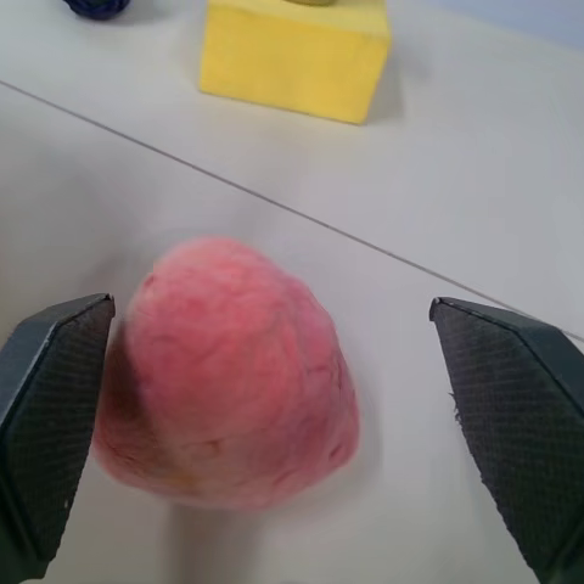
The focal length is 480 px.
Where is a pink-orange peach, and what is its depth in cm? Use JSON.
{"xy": [231, 388], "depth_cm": 8.6}
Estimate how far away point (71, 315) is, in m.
0.08
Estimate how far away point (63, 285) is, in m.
0.16
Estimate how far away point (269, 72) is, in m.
0.26
